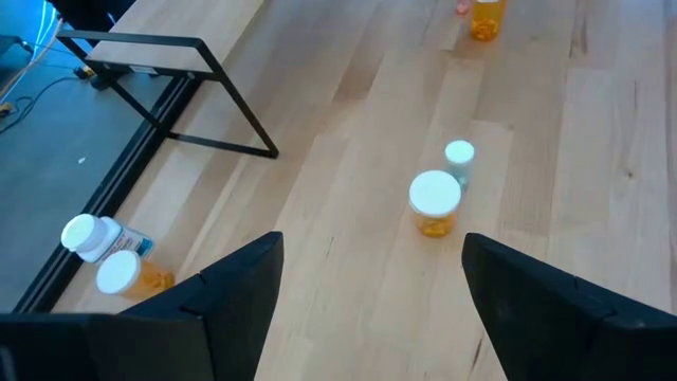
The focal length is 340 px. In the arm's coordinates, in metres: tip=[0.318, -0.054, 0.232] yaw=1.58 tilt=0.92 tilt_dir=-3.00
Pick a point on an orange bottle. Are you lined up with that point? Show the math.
Orange bottle: at (129, 275)
Spot straight below the gripper: (401, 353)
Gap right in the picture ≈ -0.261 m
Gap up in the picture ≈ 0.071 m
Picture right, in the arm's axes = (cos(yaw), sin(yaw)) = (cos(1.58), sin(1.58)) = (-0.009, 1.000)
Picture up, in the arm's axes = (-sin(yaw), cos(yaw)) = (-1.000, -0.009)
Move = gap right * picture right + gap up * picture up = -0.261 * (-0.009, 1.000) + 0.071 * (-1.000, -0.009) = (-0.069, -0.262) m
Target = tip + move = (0.318, -0.054) + (-0.069, -0.262) = (0.249, -0.316) m
Length of the move = sqrt((-0.069)^2 + (-0.262)^2) = 0.271 m
Lined up (within 0.02 m)? 0.271 >= 0.02, so no
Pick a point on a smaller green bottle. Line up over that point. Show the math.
Smaller green bottle: at (459, 162)
Spot straight below the gripper: (401, 353)
Gap right in the picture ≈ 0.071 m
Gap up in the picture ≈ 0.153 m
Picture right, in the arm's axes = (cos(yaw), sin(yaw)) = (cos(1.58), sin(1.58)) = (-0.009, 1.000)
Picture up, in the arm's axes = (-sin(yaw), cos(yaw)) = (-1.000, -0.009)
Move = gap right * picture right + gap up * picture up = 0.071 * (-0.009, 1.000) + 0.153 * (-1.000, -0.009) = (-0.154, 0.070) m
Target = tip + move = (0.318, -0.054) + (-0.154, 0.070) = (0.164, 0.016) m
Length of the move = sqrt((-0.154)^2 + 0.070^2) = 0.169 m
Lined up to begin with (within 0.02 m)? 0.169 >= 0.02, so no
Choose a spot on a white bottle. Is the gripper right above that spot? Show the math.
White bottle: at (93, 236)
Spot straight below the gripper: (401, 353)
Gap right in the picture ≈ -0.312 m
Gap up in the picture ≈ 0.113 m
Picture right, in the arm's axes = (cos(yaw), sin(yaw)) = (cos(1.58), sin(1.58)) = (-0.009, 1.000)
Picture up, in the arm's axes = (-sin(yaw), cos(yaw)) = (-1.000, -0.009)
Move = gap right * picture right + gap up * picture up = -0.312 * (-0.009, 1.000) + 0.113 * (-1.000, -0.009) = (-0.110, -0.313) m
Target = tip + move = (0.318, -0.054) + (-0.110, -0.313) = (0.208, -0.367) m
Length of the move = sqrt((-0.110)^2 + (-0.313)^2) = 0.332 m
Lined up (within 0.02 m)? 0.332 >= 0.02, so no
